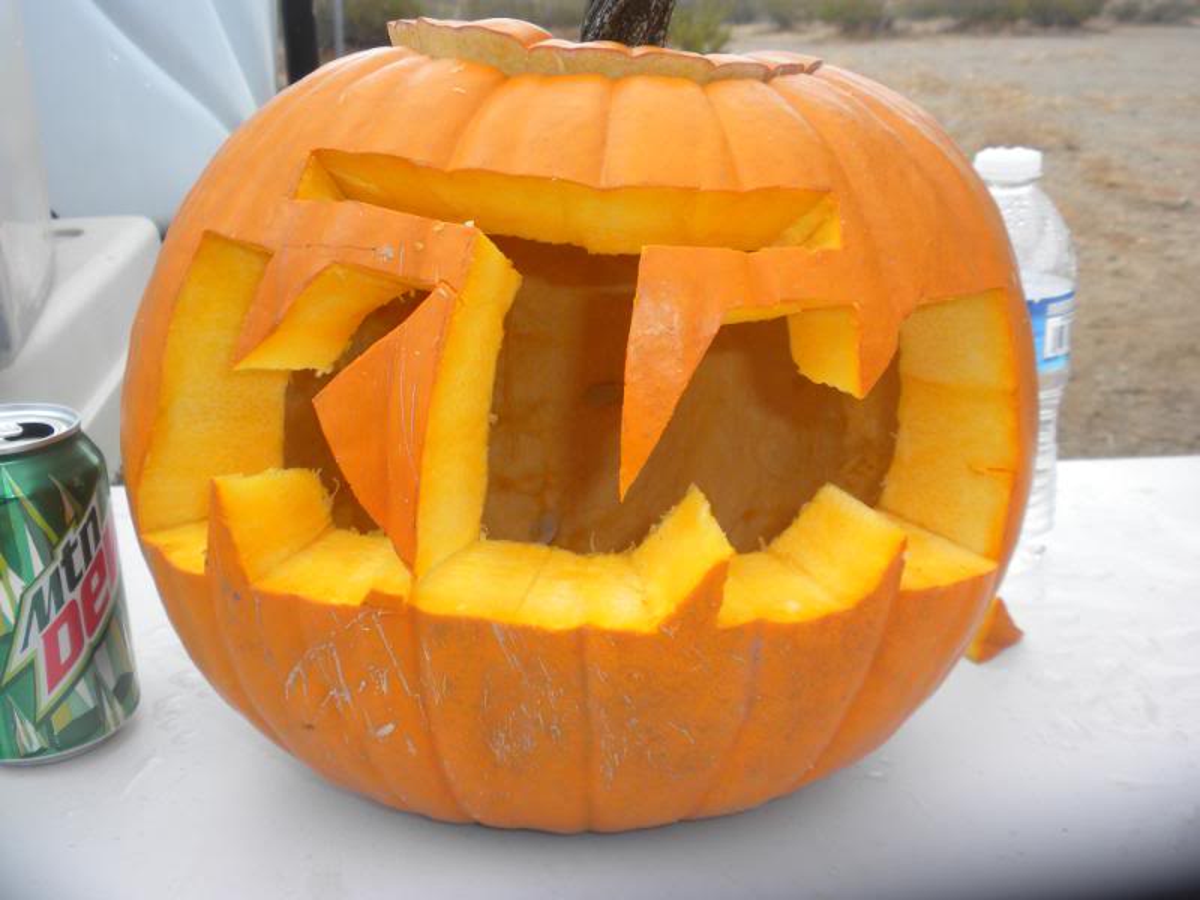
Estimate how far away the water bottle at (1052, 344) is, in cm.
62.7
